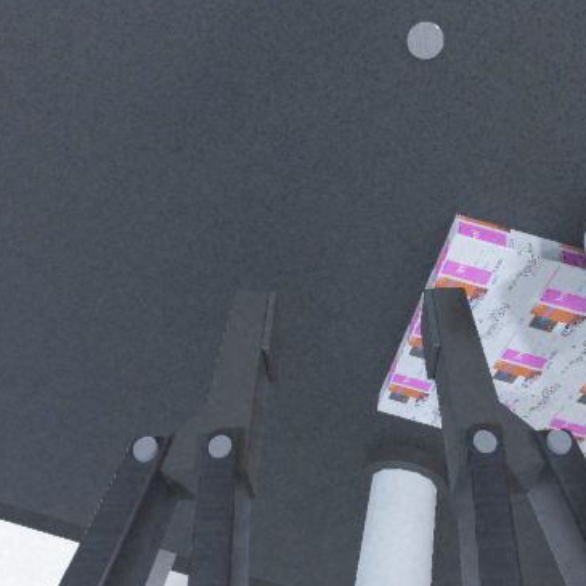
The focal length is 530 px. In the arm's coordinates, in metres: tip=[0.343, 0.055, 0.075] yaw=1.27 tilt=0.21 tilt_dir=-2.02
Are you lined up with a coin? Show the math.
Coin: at (426, 40)
Spot straight below the gripper: (415, 58)
Offset right in the image ≈ 0.004 m
Offset up in the image ≈ 0.010 m
Image right, in the arm's axes = (cos(yaw), sin(yaw)) = (cos(1.27), sin(1.27)) = (0.296, 0.955)
Image up, in the arm's axes = (-sin(yaw), cos(yaw)) = (-0.955, 0.296)
Move = offset right × image right + offset up × image up = 0.004 × (0.296, 0.955) + 0.010 × (-0.955, 0.296) = (-0.008, 0.007) m
New position = tip + move = (0.343, 0.055) + (-0.008, 0.007) = (0.335, 0.062) m
Distance to move = √((-0.008)² + 0.007²) = 0.011 m
Lined up (within 0.02 m)? 0.011 < 0.02, so yes
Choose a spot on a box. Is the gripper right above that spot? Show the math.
Box: at (533, 336)
Spot straight below the gripper: (415, 58)
Offset right in the image ≈ 0.097 m
Offset up in the image ≈ -0.180 m
Image right, in the arm's axes = (cos(yaw), sin(yaw)) = (cos(1.27), sin(1.27)) = (0.296, 0.955)
Image up, in the arm's axes = (-sin(yaw), cos(yaw)) = (-0.955, 0.296)
Move = offset right × image right + offset up × image up = 0.097 × (0.296, 0.955) + (-0.180) × (-0.955, 0.296) = (0.201, 0.039) m
New position = tip + move = (0.343, 0.055) + (0.201, 0.039) = (0.544, 0.094) m
Distance to move = √(0.201² + 0.039²) = 0.205 m
Lined up (within 0.02 m)? 0.205 ≥ 0.02, so no
